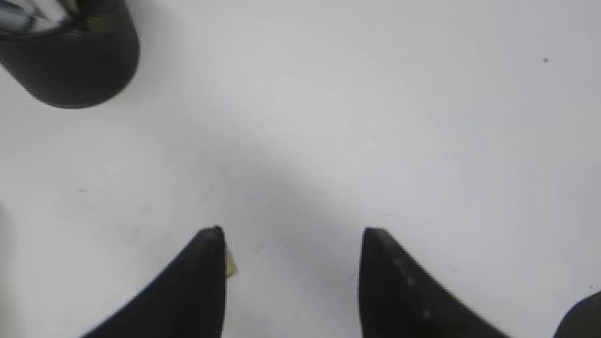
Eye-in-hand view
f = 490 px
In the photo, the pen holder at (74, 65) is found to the left of the gripper.
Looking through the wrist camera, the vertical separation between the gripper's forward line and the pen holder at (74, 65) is 14 mm up.
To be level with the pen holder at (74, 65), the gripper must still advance 161 mm.
